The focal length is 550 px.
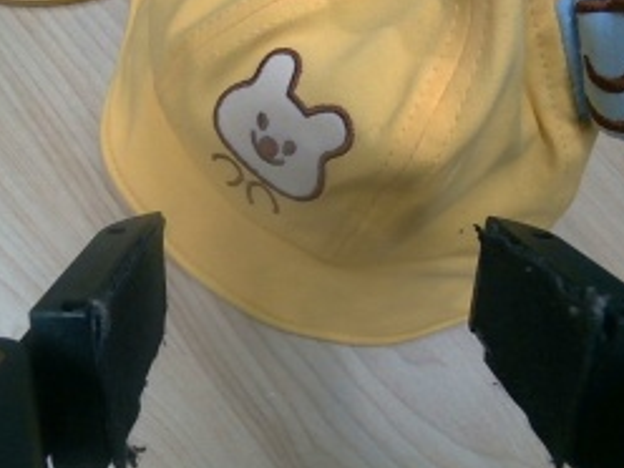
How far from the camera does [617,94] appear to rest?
14.3cm

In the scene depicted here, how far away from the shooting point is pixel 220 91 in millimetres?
172

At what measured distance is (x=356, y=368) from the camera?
0.236 m

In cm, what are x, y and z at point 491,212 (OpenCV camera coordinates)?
(6.0, -0.7, 19.1)

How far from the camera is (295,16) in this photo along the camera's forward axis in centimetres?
16.1

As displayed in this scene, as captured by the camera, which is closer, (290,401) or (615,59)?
(615,59)

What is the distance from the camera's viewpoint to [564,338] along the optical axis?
0.076m

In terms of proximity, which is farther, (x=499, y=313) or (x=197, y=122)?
(x=197, y=122)

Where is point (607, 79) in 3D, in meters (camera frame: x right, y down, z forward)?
(0.074, -0.039, 0.144)

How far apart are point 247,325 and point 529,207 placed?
0.383 feet

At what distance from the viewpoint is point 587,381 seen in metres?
0.073

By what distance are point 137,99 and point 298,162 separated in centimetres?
8.5

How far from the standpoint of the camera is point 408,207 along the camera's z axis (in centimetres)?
16.6

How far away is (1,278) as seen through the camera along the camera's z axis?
20.5 cm

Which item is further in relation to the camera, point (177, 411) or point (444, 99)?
point (177, 411)

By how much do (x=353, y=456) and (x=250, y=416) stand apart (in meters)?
0.046

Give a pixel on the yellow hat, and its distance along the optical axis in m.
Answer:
[351, 119], 0.153 m
